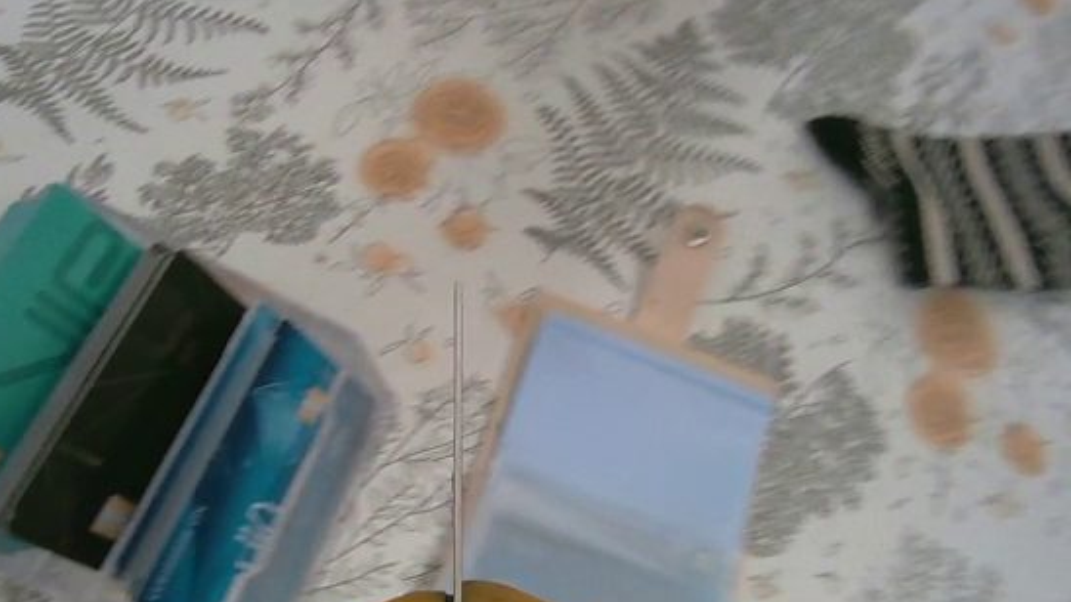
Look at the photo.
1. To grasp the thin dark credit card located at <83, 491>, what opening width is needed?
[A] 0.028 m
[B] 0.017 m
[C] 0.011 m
[A] 0.028 m
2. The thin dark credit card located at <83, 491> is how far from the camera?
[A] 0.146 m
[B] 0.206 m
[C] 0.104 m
[B] 0.206 m
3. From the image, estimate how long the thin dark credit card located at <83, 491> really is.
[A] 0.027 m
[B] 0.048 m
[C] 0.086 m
[C] 0.086 m
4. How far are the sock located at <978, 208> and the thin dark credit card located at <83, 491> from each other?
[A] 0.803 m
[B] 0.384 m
[B] 0.384 m
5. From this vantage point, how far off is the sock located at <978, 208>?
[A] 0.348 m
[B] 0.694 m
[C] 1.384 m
[A] 0.348 m
